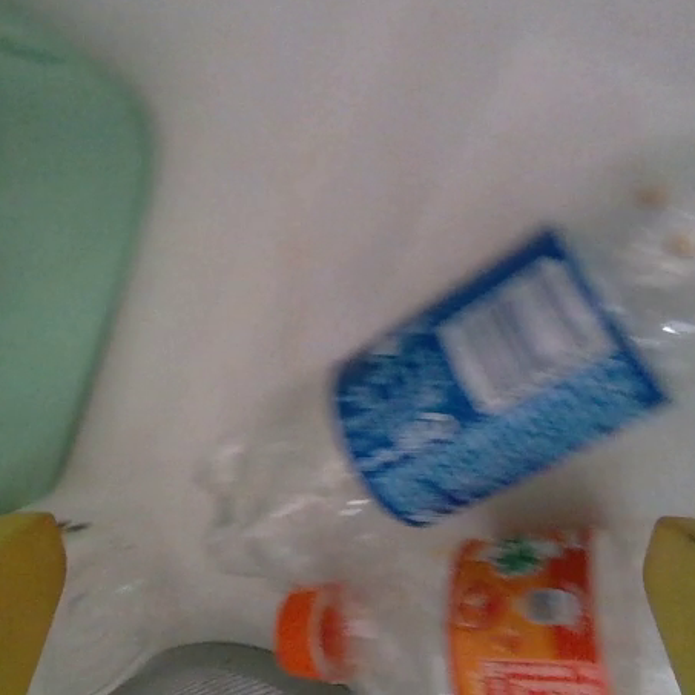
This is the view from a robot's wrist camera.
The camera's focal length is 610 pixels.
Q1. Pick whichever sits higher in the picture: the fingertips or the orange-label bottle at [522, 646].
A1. The fingertips.

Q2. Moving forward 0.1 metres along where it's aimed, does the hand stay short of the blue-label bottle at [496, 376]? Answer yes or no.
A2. No.

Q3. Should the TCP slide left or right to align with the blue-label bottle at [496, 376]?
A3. Right.

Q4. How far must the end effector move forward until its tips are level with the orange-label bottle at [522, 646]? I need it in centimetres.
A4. 3.5 centimetres.

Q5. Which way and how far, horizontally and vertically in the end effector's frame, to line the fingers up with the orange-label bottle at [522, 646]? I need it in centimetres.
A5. Right by 4.5 centimetres, down by 7.4 centimetres.

